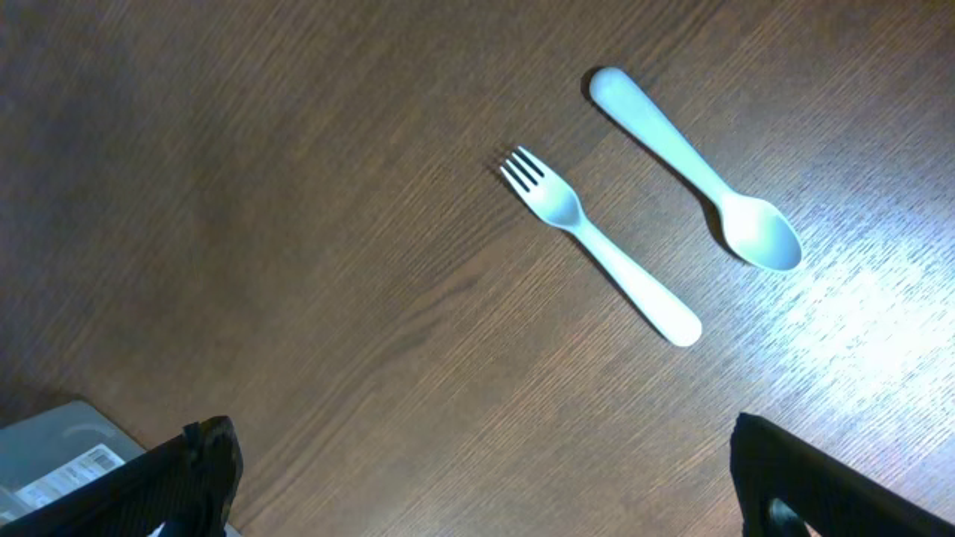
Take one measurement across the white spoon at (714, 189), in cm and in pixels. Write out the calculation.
Real size: about 16.0 cm
Endpoints: (597, 72), (792, 267)
Size in pixels = sqrt((792 - 597)^2 + (267 - 72)^2) = 276 px
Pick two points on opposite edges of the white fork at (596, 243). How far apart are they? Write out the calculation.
Real size: about 16.0 cm
Endpoints: (509, 156), (694, 341)
Size in pixels = sqrt((694 - 509)^2 + (341 - 156)^2) = 262 px
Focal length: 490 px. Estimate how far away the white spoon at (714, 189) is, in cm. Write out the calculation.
Distance = focal length * real size / size in pixels = 490 * 16.0 / 276 = 28.4 cm
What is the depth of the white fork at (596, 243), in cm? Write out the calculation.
Distance = focal length * real size / size in pixels = 490 * 16.0 / 262 = 29.9 cm
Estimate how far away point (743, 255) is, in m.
0.29
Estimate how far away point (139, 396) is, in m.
0.34
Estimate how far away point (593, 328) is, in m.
0.31
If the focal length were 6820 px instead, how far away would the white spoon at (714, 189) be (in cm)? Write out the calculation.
Distance = focal length * real size / size in pixels = 6820 * 16.0 / 276 = 395.4 cm
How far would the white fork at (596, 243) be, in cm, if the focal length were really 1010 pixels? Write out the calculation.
Distance = focal length * real size / size in pixels = 1010 * 16.0 / 262 = 61.7 cm
